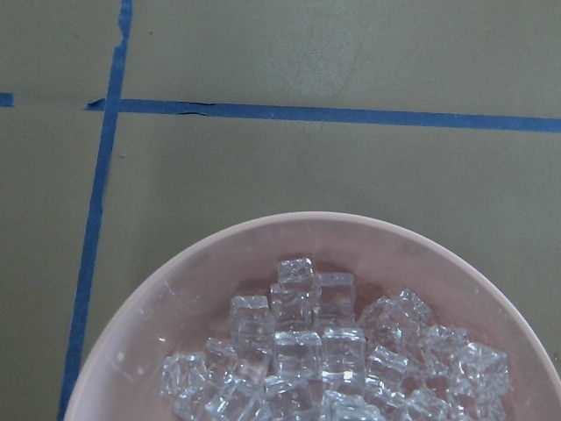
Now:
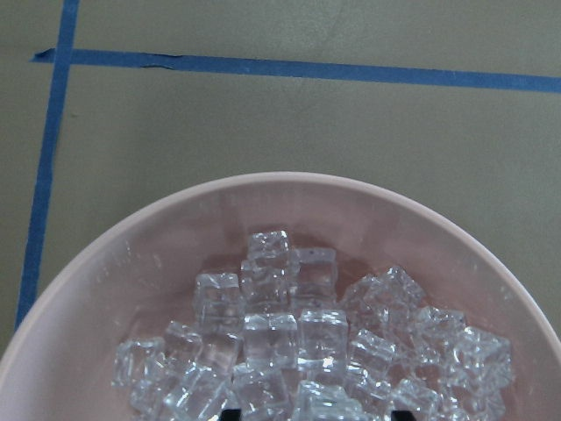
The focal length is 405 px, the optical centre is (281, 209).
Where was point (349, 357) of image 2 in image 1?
[367, 370]
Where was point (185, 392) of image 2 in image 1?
[222, 401]
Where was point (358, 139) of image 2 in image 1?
[371, 175]
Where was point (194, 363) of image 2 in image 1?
[230, 375]
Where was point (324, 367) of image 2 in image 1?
[345, 378]
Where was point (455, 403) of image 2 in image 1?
[461, 410]
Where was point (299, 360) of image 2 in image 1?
[323, 373]
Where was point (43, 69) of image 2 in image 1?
[95, 117]
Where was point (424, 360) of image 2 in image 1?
[434, 372]
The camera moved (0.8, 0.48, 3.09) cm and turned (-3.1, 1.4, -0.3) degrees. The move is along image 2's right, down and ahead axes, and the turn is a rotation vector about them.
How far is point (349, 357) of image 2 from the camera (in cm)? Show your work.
In image 1: (367, 370)
Lens distortion: small
Without the rotation = (367, 370) rotated by (3.1, -1.4, 0.3) degrees = (354, 345)
Parallax in y = 345 - 357 = -12 px
Pixels from centre = 345 - 209 = 136 px
Depth = (focal length × move down - pixels from centre × move ahead) / parallax = (405 × 0.48 - 136 × 3.09) / (-12) = (194.4 - 420.24) / (-12) = -225.84 / (-12) = 18.8 cm
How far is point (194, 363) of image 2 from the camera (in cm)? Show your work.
In image 1: (230, 375)
Lens distortion: small
Without the rotation = (230, 375) rotated by (3.1, -1.4, 0.3) degrees = (220, 350)
Parallax in x = 220 - 194 = 26 px
Pixels from centre = 220 - 281 = -61 px
Depth = (focal length × move right - pixels from centre × move ahead) / parallax = (405 × 0.8 - (-61) × 3.09) / 26 = (324 - (-188.49)) / 26 = 512.49 / 26 = 19.7 cm
